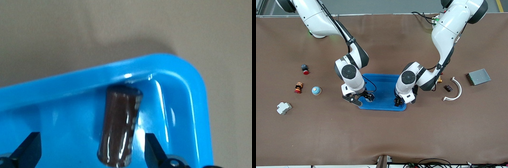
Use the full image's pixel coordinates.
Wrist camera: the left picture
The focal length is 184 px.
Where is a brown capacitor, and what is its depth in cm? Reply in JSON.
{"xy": [119, 127], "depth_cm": 13.7}
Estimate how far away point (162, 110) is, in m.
0.165
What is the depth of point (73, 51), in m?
0.154
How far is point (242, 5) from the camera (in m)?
0.151
